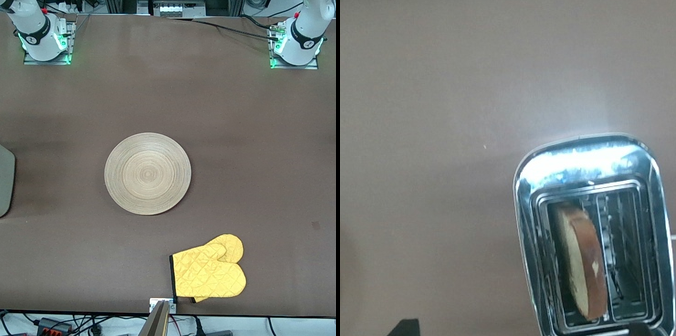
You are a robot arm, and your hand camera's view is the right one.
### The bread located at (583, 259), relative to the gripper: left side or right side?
right

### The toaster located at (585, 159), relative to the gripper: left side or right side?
right

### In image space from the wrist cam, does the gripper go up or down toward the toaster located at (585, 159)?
up

